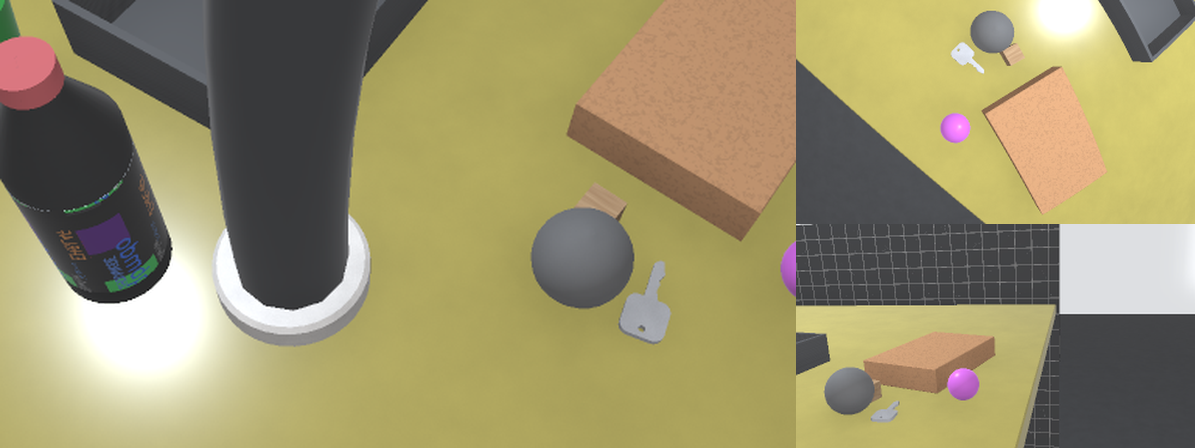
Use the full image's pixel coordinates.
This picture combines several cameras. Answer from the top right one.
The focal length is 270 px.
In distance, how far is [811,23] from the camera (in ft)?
1.050

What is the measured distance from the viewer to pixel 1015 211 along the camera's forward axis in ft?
1.400

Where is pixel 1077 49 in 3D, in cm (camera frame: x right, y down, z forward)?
(12.7, -9.7, 40.5)

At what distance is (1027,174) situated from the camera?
381 millimetres

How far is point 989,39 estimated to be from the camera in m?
0.325

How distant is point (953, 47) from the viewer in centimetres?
36.9

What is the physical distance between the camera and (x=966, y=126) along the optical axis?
355 millimetres

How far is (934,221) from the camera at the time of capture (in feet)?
3.990

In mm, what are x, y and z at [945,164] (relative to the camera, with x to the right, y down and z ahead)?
(-74, 77, 391)

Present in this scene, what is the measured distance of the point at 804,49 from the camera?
323 millimetres
